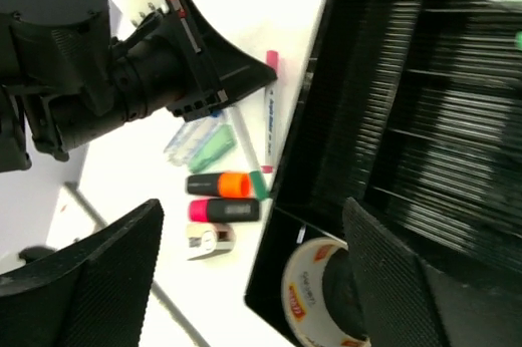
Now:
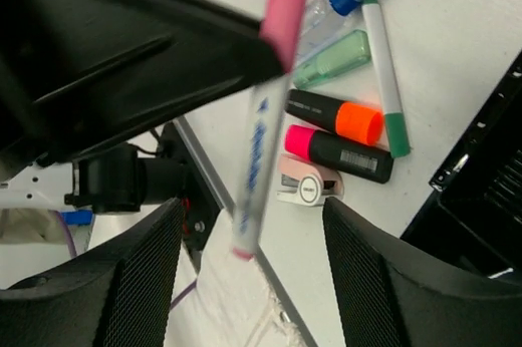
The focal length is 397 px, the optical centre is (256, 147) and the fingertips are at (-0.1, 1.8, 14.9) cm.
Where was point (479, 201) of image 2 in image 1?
[308, 208]
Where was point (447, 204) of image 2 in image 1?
[283, 207]
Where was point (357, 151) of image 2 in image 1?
[236, 203]
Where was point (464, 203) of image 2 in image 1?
[297, 207]
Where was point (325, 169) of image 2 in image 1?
[218, 224]
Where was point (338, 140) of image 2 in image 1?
[223, 201]
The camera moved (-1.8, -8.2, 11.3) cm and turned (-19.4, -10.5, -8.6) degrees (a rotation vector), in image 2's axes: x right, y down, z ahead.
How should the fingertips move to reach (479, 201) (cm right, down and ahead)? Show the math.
Match in image 1: (308, 208)
Lens distortion: small
Without the rotation = (308, 208) rotated by (19.4, 10.5, 8.6) degrees = (385, 85)
Shift in y = 85 - 201 = -116 px
Pixels from centre = 85 - 147 = -62 px
Depth = (focal length * move down - pixels from centre * move ahead) / shift = (397 * (-8.2) - (-62) * 11.3) / (-116) = (-3255.4 - (-700.6)) / (-116) = -2554.8 / (-116) = 22.0 cm
Right of the camera = (x - centre x) * depth / focal length = (479 - 256) * 22.0 / 397 = 12.4 cm
Down from the camera = (y - centre y) * depth / focal length = (201 - 147) * 22.0 / 397 = 3.0 cm
From the fingertips = (right, down, depth) - fingertips = (12.4, 3.0, 22.0) - (-0.1, 1.8, 14.9) = (12.5, 1.2, 7.1) cm
Would closing now pinch that exact spot? no
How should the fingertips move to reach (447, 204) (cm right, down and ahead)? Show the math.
Match in image 1: (283, 207)
Lens distortion: small
Without the rotation = (283, 207) rotated by (19.4, 10.5, 8.6) degrees = (359, 80)
Shift in y = 80 - 204 = -124 px
Pixels from centre = 80 - 147 = -67 px
Depth = (focal length * move down - pixels from centre * move ahead) / shift = (397 * (-8.2) - (-67) * 11.3) / (-124) = (-3255.4 - (-757.1)) / (-124) = -2498.3 / (-124) = 20.1 cm
Right of the camera = (x - centre x) * depth / focal length = (447 - 256) * 20.1 / 397 = 9.7 cm
Down from the camera = (y - centre y) * depth / focal length = (204 - 147) * 20.1 / 397 = 2.9 cm
From the fingertips = (right, down, depth) - fingertips = (9.7, 2.9, 20.1) - (-0.1, 1.8, 14.9) = (9.8, 1.1, 5.2) cm
Would closing now pinch that exact spot? no
